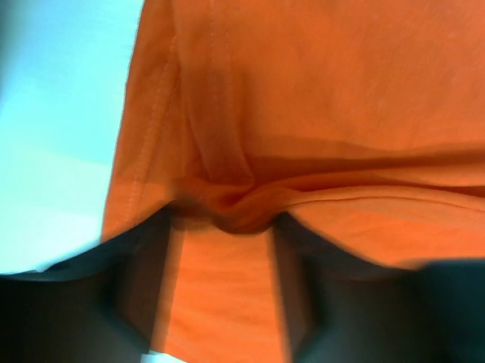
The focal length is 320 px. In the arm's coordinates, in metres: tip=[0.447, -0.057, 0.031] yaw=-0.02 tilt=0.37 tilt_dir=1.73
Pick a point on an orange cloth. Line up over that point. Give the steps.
Orange cloth: pixel (338, 69)
Going straight down, the gripper lands at: (221, 206)
Offset right in the picture ≈ 0.045 m
Offset up in the picture ≈ 0.062 m
Picture right, in the arm's axes = (cos(yaw), sin(yaw)) = (cos(-0.02), sin(-0.02)) = (1.000, -0.020)
Picture up, in the arm's axes = (-sin(yaw), cos(yaw)) = (0.020, 1.000)
Move = offset right · picture right + offset up · picture up = 0.045 · (1.000, -0.020) + 0.062 · (0.020, 1.000) = (0.046, 0.061) m
New position = tip + move = (0.447, -0.057) + (0.046, 0.061) = (0.493, 0.004) m
Distance to move = √(0.046² + 0.061²) = 0.076 m
Lined up before the move (within 0.02 m)? 0.076 ≥ 0.02, so no
